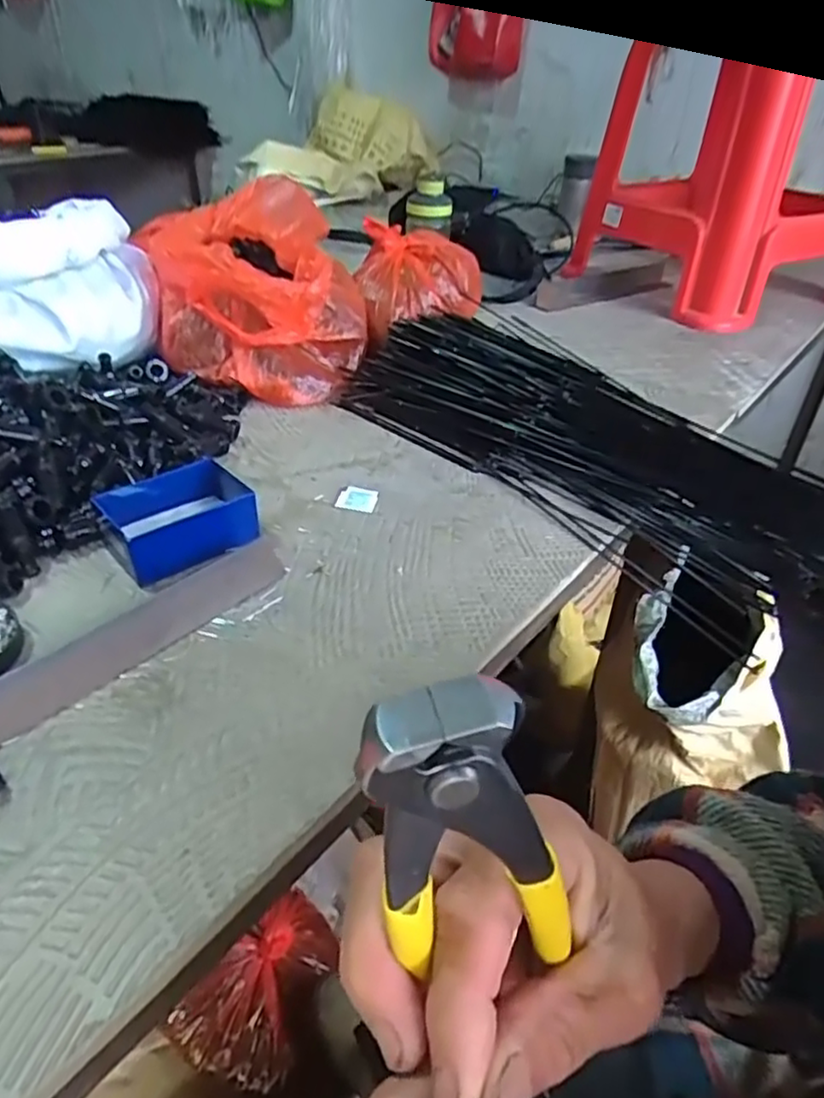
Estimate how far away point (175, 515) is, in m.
0.525
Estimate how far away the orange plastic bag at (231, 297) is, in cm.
84.8
